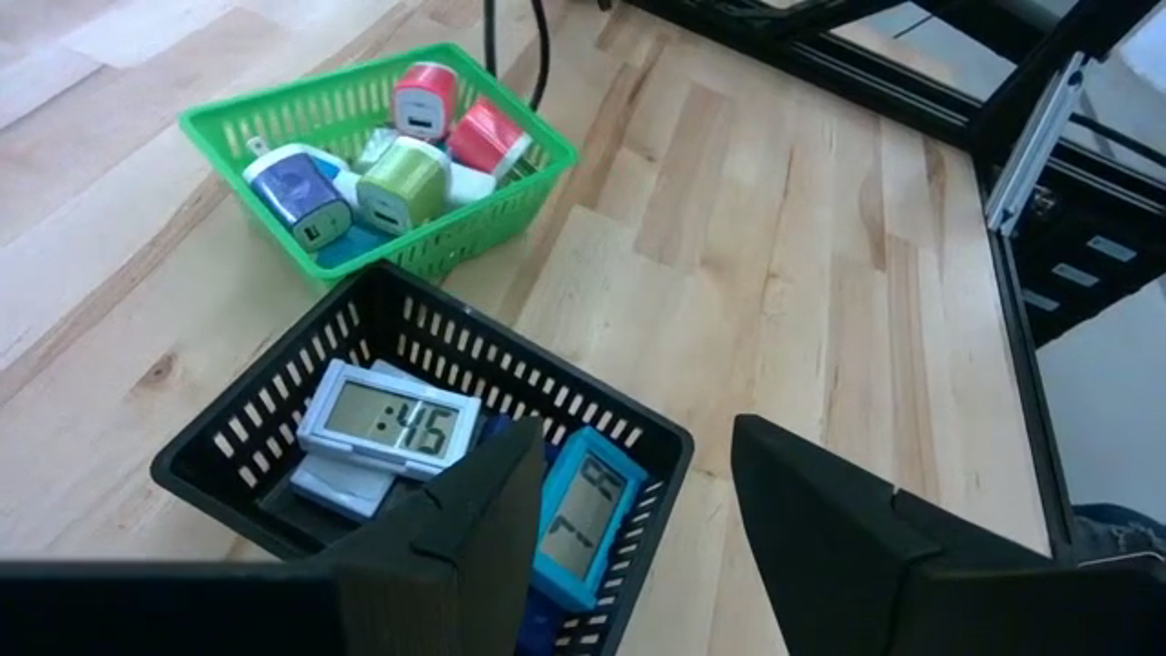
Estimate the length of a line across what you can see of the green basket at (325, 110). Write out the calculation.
Real span ≈ 15.2 cm
Opposite edges: (253, 209), (552, 130)
Span in the image = √((552 - 253)² + (209 - 130)²) = 309 px
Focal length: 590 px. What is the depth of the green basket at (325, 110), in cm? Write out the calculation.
Distance = focal length × real span / span in the image = 590 × 15.2 / 309 = 29.0 cm
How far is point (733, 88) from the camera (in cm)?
51.0
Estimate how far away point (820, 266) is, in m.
0.407
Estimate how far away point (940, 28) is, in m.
0.707
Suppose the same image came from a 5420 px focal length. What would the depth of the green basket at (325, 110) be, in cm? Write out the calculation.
Distance = focal length × real span / span in the image = 5420 × 15.2 / 309 = 266.6 cm
